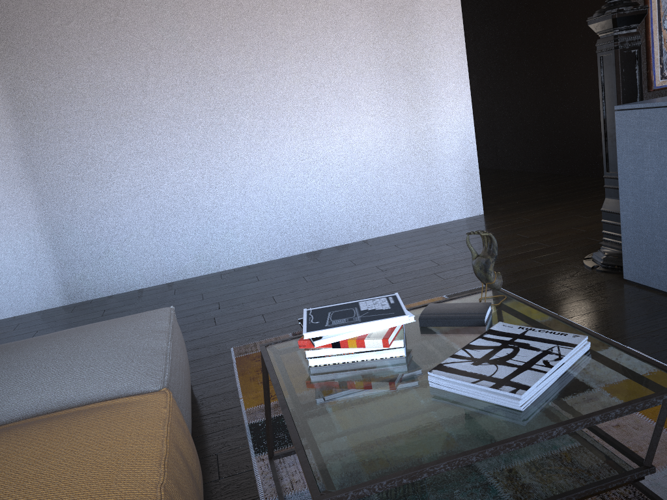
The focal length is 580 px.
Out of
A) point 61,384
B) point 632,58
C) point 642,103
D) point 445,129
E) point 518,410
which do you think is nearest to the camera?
point 518,410

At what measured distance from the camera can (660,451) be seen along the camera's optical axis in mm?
1531

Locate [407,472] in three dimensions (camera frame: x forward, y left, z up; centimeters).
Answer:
(97, -12, -37)

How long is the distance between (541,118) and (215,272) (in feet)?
13.4

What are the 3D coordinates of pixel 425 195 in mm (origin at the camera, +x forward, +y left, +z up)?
(4761, -754, 479)

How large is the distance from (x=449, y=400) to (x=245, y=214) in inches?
135

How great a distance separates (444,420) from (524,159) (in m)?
6.29

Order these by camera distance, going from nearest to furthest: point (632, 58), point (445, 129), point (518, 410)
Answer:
point (518, 410)
point (632, 58)
point (445, 129)

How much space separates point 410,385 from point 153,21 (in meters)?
3.65

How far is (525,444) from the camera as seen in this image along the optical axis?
104cm

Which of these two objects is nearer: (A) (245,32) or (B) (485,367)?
(B) (485,367)

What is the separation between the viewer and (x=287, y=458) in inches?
70.5

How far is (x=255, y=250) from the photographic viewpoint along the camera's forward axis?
4506 mm

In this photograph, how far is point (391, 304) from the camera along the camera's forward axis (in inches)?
60.0

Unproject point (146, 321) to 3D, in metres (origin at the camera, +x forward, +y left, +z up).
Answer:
(2.22, 0.72, -0.26)

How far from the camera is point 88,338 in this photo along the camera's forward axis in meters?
2.03

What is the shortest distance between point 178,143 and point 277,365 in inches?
122

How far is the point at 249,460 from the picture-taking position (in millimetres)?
1834

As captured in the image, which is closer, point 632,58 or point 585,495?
point 585,495

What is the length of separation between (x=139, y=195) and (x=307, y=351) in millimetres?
3156

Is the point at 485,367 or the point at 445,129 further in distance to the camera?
the point at 445,129

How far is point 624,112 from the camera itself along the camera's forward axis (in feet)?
8.44

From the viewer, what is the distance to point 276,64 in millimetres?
4286
